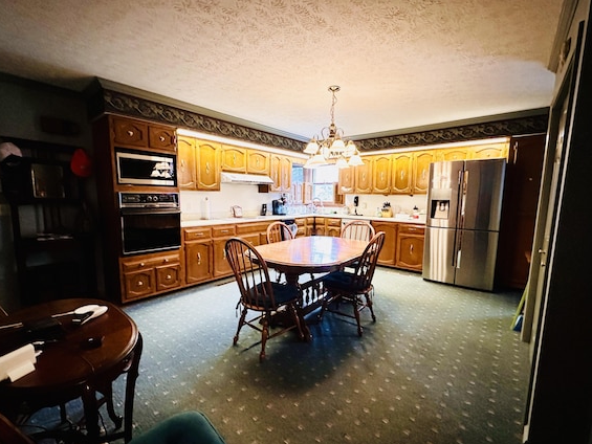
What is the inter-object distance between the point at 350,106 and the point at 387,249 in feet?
8.72

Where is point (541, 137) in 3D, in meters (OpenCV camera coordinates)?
(3.34, -1.14, 3.81)

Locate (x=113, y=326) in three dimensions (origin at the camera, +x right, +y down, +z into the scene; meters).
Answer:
(-0.86, 0.49, 1.30)

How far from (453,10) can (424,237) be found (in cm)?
331

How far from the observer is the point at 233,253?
8.09 ft

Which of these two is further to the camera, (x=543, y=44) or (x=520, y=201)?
(x=520, y=201)

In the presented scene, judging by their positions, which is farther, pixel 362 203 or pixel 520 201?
pixel 362 203

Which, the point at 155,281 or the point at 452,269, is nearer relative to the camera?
the point at 155,281

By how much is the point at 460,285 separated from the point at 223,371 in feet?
12.1

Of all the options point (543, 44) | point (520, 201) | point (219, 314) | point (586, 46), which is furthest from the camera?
point (520, 201)

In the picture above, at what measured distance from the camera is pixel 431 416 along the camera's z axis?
5.50 feet

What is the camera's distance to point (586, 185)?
1.22 meters

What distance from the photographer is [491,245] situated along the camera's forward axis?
3.94 m

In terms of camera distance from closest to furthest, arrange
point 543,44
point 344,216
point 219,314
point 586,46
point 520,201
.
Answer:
point 586,46 < point 543,44 < point 219,314 < point 520,201 < point 344,216

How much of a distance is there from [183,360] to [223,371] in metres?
0.39

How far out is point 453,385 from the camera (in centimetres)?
195

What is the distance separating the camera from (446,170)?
13.8ft

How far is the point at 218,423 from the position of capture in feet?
5.33

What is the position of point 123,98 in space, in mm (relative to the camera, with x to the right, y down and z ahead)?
(-1941, -1374, 3207)

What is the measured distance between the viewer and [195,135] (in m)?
4.21

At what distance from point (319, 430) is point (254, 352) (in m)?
0.95

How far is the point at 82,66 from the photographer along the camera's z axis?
275 cm

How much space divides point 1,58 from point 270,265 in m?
3.07
